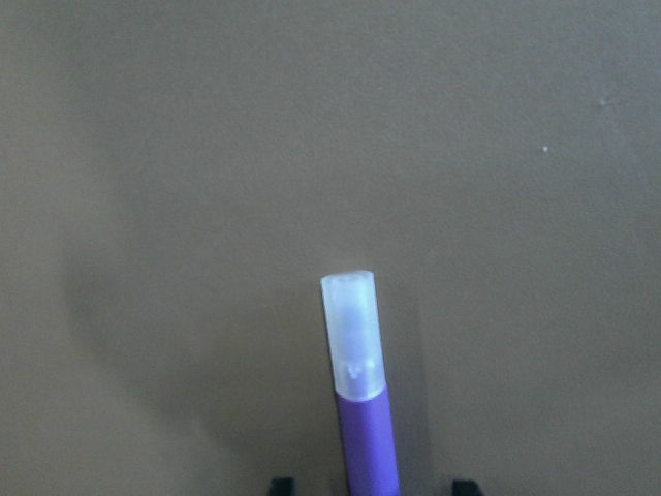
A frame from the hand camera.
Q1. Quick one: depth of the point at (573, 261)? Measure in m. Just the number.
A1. 0.142

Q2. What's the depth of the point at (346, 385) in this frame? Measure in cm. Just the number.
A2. 14.0

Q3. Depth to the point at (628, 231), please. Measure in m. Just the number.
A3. 0.139

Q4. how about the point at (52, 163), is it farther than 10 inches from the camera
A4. No

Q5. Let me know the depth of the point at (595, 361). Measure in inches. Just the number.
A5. 5.8

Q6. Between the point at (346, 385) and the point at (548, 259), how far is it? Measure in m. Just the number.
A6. 0.071

